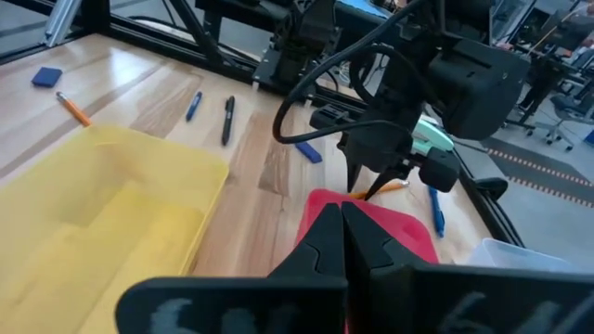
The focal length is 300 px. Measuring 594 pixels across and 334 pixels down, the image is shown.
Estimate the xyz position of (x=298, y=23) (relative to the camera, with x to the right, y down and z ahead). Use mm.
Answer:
(-6, -246, 504)

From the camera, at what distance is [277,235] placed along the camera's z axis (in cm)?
31.3

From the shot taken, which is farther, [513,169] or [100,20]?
[513,169]

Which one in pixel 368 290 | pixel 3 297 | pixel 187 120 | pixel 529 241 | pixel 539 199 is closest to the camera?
pixel 368 290

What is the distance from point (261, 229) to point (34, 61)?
39.2 cm

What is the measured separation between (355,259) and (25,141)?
0.367 metres

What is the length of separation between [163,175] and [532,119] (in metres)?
5.239

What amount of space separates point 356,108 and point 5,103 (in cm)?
52.9

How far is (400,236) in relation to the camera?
1.017 ft

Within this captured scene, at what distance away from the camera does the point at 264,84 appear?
56.0 cm

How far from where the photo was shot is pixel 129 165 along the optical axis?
0.285 metres

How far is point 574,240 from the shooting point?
2.241 metres

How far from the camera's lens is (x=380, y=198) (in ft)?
1.400

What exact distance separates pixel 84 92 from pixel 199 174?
242 millimetres

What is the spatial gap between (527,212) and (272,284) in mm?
2934

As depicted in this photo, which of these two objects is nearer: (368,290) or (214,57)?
(368,290)

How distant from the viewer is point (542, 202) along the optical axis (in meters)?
2.582

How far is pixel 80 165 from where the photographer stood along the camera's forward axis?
10.06 inches

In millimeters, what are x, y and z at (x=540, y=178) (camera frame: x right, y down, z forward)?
(2385, 87, 2982)

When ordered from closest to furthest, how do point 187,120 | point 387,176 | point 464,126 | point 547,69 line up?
point 464,126 < point 387,176 < point 187,120 < point 547,69

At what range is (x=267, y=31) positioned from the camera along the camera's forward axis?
2.794ft

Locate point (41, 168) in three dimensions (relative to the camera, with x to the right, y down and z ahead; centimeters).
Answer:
(-19.0, -0.1, 21.8)

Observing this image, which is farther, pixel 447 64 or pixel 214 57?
pixel 214 57
